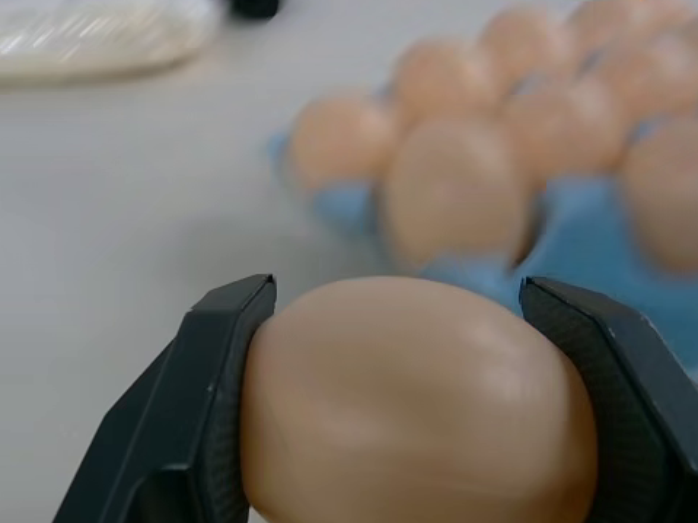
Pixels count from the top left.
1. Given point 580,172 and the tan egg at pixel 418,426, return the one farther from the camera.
Point 580,172.
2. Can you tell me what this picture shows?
A gripper with two dark jaws is holding a brown egg, with more brown eggs in a blue holder behind it.
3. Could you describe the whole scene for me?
In the foreground, two black gripper jaws hold a smooth brown egg. Behind it, out of focus, more brown eggs sit in a blue carton or tray on a pale surface. Something whitish and shiny lies in the upper left, next to a small dark object.
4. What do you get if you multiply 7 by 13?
Ninety-one (91)
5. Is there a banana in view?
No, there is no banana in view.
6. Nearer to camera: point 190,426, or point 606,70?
Point 190,426.
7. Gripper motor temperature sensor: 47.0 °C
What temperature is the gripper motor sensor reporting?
The gripper motor sensor reports 47.0 °C.
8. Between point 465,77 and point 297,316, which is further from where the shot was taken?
Point 465,77.
